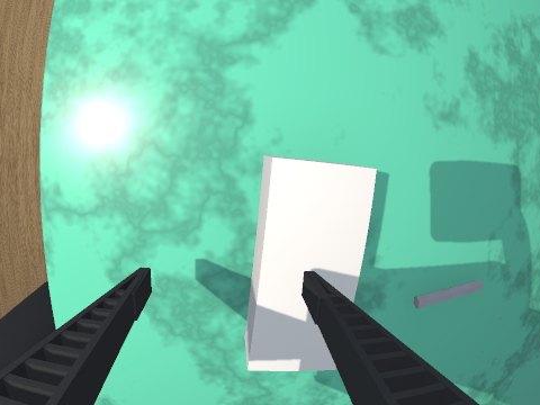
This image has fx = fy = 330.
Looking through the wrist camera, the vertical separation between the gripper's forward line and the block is 1.6 cm up.
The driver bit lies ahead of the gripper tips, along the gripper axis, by 3.3 cm.
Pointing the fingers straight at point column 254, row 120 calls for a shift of 1.4 cm right and 7.2 cm up.
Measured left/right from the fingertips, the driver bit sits 14.6 cm right.
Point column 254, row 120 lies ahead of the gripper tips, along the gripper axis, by 4.0 cm.
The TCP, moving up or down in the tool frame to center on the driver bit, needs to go 3.2 cm down.
